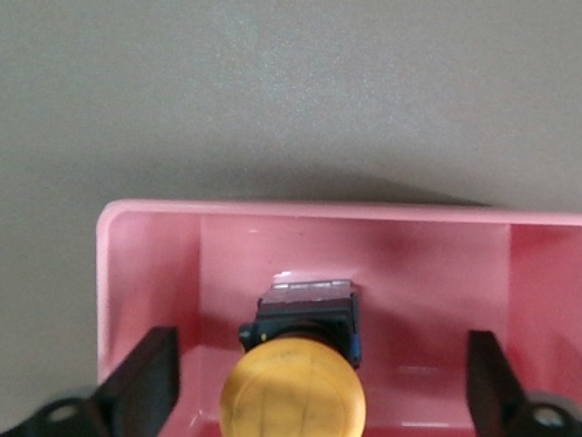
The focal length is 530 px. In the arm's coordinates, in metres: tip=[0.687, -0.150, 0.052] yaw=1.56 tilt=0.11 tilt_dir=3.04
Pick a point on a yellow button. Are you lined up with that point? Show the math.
Yellow button: pixel (294, 399)
Spot straight below the gripper: (328, 346)
Error right in the image ~ -0.007 m
Error up in the image ~ -0.004 m
Image right, in the arm's axes = (cos(yaw), sin(yaw)) = (cos(1.56), sin(1.56)) = (0.011, 1.000)
Image up, in the arm's axes = (-sin(yaw), cos(yaw)) = (-1.000, 0.011)
Move = error right * image right + error up * image up = -0.007 * (0.011, 1.000) + (-0.004) * (-1.000, 0.011) = (0.004, -0.007) m
Goal = tip + move = (0.687, -0.150) + (0.004, -0.007) = (0.691, -0.157) m
Length of the move = sqrt(0.004**2 + (-0.007)**2) = 0.008 m
Lined up (within 0.02 m)? 0.008 < 0.02, so yes
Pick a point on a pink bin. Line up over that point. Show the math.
Pink bin: pixel (437, 271)
Spot straight below the gripper: (328, 346)
Error right in the image ~ 0.043 m
Error up in the image ~ 0.010 m
Image right, in the arm's axes = (cos(yaw), sin(yaw)) = (cos(1.56), sin(1.56)) = (0.011, 1.000)
Image up, in the arm's axes = (-sin(yaw), cos(yaw)) = (-1.000, 0.011)
Move = error right * image right + error up * image up = 0.043 * (0.011, 1.000) + 0.010 * (-1.000, 0.011) = (-0.010, 0.043) m
Goal = tip + move = (0.687, -0.150) + (-0.010, 0.043) = (0.677, -0.107) m
Length of the move = sqrt((-0.010)**2 + 0.043**2) = 0.044 m
Lined up before the move (within 0.02 m)? 0.044 >= 0.02, so no
